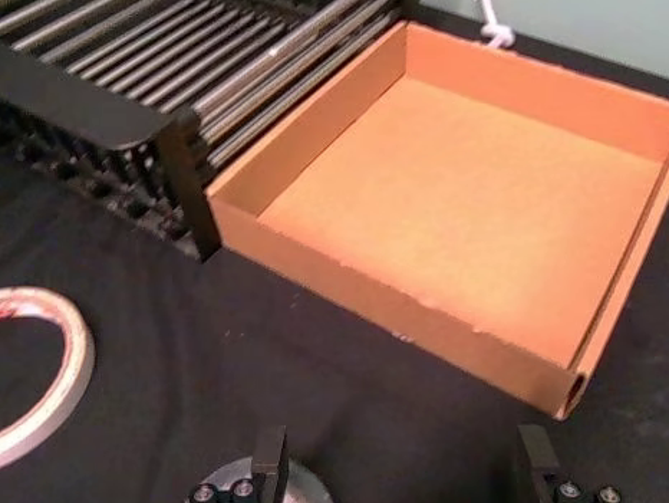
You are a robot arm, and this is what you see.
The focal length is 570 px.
Does point column 27, row 183 appear deeper in the image than point column 653, row 311? Write 1 for yes and 0 for no. 1
Point column 610, row 191 is how far from the camera? 12.7 inches
Can you tell if point column 296, row 308 is more than 20 inches away from the camera? Write 1 for yes and 0 for no. 0
What distance is point column 363, row 171 from the camera at? 13.8 inches
